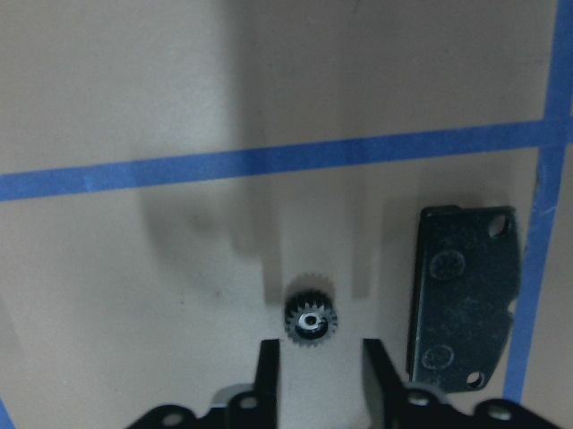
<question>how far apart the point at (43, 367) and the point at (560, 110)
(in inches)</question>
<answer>9.1 in.</answer>
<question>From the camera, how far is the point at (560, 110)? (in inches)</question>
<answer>5.8 in.</answer>
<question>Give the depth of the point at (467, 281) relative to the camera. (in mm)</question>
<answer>163 mm.</answer>
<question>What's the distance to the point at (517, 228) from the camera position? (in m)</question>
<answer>0.156 m.</answer>
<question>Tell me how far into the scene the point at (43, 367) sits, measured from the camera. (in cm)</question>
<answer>18.0 cm.</answer>
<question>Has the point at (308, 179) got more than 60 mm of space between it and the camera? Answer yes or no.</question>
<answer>Yes.</answer>
